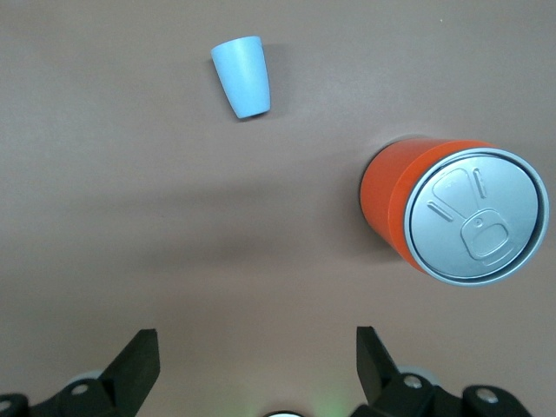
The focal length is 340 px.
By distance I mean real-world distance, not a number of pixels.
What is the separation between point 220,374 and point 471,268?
51.2cm

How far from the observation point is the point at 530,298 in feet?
2.02

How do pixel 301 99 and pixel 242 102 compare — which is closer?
pixel 242 102

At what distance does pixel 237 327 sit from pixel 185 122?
391 millimetres

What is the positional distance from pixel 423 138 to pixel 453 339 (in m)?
0.39

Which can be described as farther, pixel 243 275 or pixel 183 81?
pixel 243 275

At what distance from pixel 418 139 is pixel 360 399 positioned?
518 mm

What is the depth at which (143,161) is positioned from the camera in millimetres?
587

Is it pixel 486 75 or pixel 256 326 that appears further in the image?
pixel 256 326

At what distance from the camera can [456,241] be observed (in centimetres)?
39.3

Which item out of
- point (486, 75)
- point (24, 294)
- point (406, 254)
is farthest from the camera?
point (24, 294)

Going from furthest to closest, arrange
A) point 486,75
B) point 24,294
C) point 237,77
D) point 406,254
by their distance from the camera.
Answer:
point 24,294 > point 486,75 > point 237,77 > point 406,254

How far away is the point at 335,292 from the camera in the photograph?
2.055 feet

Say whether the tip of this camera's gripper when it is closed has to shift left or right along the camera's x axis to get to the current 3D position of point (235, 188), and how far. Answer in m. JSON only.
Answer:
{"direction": "left", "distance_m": 0.067}

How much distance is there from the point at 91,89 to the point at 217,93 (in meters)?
0.21

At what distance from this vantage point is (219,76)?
0.52 meters

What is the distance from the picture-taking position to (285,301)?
633 mm

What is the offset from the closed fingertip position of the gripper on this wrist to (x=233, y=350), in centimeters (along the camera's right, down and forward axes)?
(-8.1, 21.7, 49.4)

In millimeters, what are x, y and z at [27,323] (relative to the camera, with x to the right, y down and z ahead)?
(-499, 224, 657)

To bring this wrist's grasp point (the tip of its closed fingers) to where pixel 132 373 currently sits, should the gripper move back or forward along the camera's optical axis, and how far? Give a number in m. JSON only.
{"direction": "back", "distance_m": 0.040}

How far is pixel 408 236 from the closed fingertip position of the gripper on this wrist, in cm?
28.4

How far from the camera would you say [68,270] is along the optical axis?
63.2 cm

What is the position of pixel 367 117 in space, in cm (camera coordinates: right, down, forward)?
(14.5, -15.4, 56.1)

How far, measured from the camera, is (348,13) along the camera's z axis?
1.735ft

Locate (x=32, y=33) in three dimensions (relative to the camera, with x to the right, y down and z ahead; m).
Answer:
(-0.407, -0.290, 0.548)

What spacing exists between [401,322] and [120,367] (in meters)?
0.61

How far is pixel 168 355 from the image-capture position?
26.13 inches
